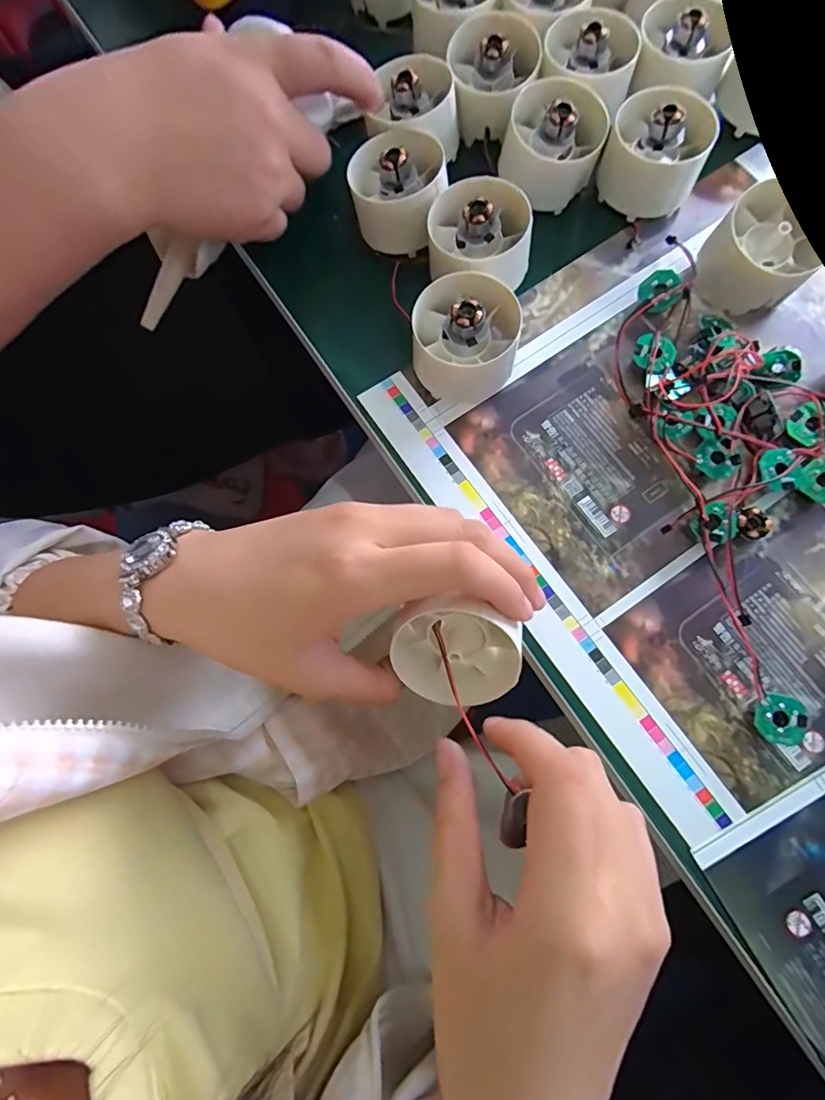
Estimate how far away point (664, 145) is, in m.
0.250
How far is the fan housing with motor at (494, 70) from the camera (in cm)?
29.2
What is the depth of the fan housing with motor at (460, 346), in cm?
25.3
